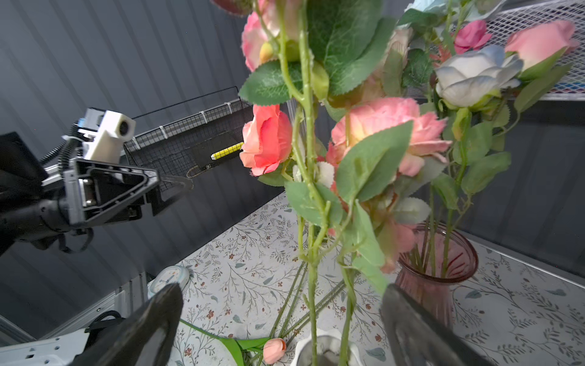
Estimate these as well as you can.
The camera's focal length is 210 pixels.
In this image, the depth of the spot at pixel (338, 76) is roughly 5.0 in.
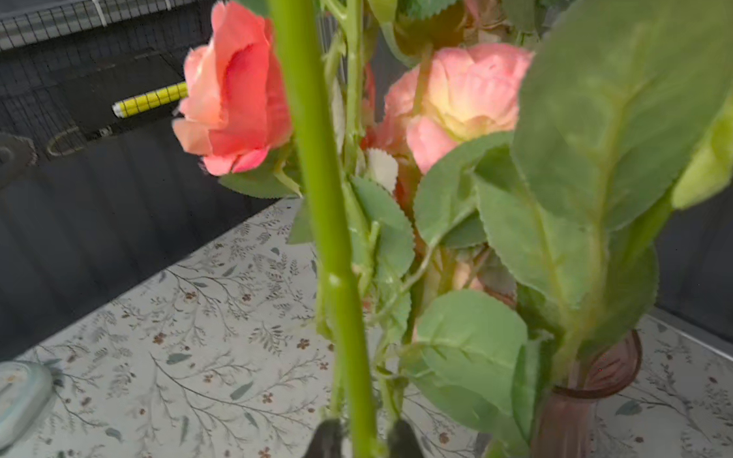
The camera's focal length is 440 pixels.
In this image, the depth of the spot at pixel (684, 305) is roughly 23.0 in.
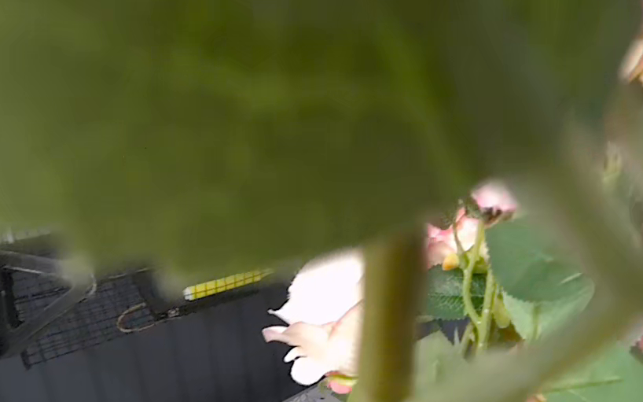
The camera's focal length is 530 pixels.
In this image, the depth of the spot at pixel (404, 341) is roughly 2.8 in.
